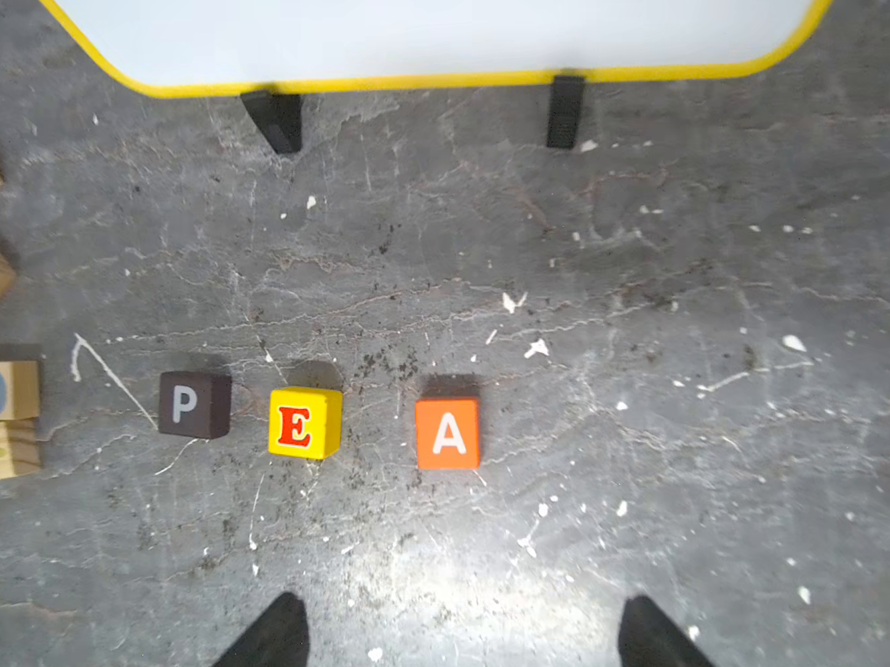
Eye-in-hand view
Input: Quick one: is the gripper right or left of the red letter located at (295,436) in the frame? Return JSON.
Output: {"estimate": "right"}
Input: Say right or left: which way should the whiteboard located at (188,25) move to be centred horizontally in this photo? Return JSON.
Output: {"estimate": "right"}
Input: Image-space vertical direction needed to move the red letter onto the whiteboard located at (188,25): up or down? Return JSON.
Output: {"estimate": "up"}
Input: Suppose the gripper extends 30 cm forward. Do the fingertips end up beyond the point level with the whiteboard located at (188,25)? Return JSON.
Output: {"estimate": true}
